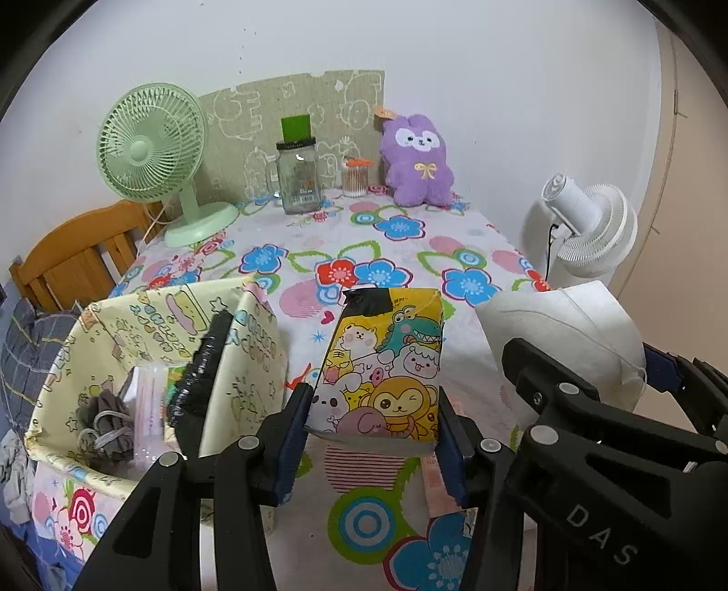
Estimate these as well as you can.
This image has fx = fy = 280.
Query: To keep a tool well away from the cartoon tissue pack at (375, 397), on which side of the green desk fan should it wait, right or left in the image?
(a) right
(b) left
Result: b
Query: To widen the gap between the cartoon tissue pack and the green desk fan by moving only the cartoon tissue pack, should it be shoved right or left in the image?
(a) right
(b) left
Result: a
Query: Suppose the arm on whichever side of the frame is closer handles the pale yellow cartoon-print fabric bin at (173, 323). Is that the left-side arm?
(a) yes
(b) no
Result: a
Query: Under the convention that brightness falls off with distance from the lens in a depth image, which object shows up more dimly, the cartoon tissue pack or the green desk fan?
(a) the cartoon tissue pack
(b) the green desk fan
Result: b
